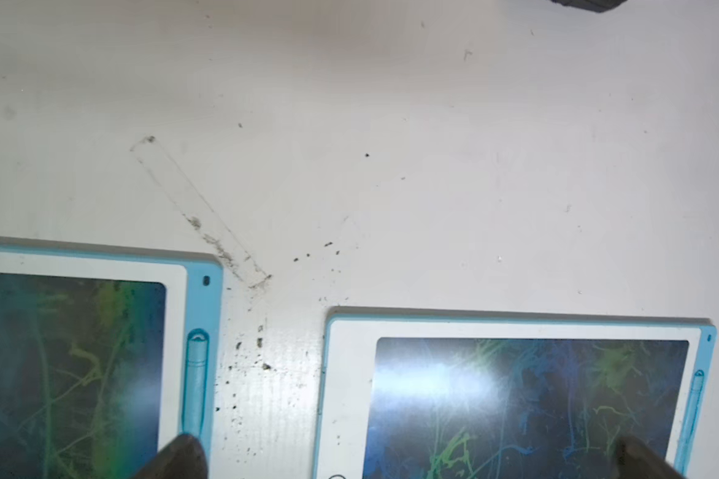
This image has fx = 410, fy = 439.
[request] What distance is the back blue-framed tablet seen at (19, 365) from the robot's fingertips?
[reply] 0.205 metres
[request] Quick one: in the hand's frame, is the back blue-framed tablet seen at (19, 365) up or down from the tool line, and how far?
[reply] down: 0.053 metres
